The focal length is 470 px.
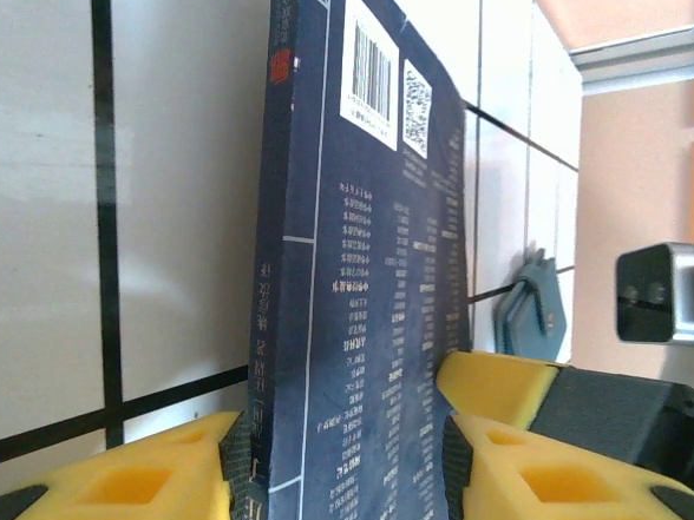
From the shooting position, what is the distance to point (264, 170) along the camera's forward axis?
0.095 metres

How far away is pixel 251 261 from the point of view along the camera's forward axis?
0.121 m

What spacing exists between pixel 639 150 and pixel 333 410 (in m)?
0.550

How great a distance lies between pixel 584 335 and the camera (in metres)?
0.554

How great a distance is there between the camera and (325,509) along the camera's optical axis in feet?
0.357

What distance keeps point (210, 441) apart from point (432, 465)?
120 millimetres

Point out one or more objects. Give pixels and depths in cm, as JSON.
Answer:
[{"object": "dark blue book", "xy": [366, 276], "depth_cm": 12.4}]

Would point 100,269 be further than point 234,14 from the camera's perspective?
No

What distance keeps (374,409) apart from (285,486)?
0.135 ft

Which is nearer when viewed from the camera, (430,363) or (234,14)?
(234,14)

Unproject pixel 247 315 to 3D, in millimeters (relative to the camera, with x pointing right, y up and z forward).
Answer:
(-26, -14, 121)

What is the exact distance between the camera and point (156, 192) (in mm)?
98

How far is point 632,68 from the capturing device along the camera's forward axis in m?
0.509

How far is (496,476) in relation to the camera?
67mm

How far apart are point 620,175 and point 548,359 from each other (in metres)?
0.319

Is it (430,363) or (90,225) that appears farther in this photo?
(430,363)

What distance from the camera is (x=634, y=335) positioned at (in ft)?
0.696

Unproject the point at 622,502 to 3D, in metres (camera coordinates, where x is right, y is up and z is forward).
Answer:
(0.036, -0.032, 0.061)
